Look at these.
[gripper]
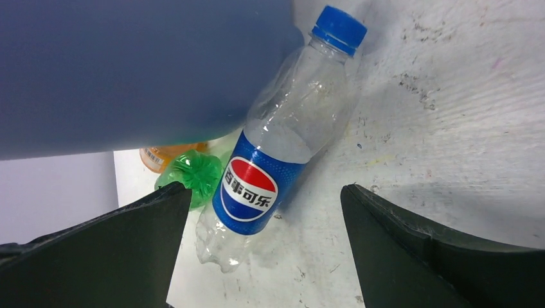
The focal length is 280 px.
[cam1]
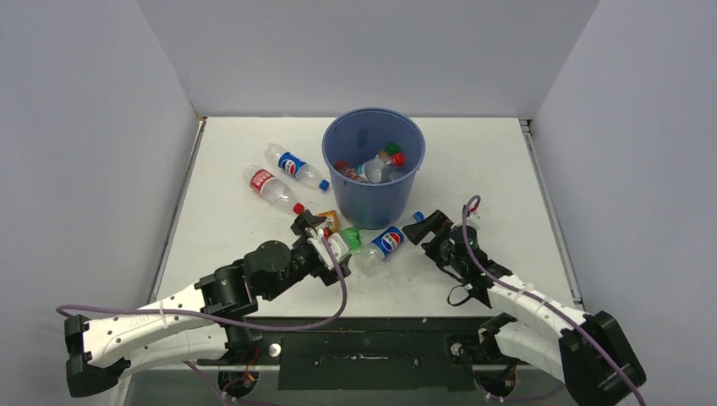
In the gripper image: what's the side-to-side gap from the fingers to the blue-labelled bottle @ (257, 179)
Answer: Left 0.6 centimetres.
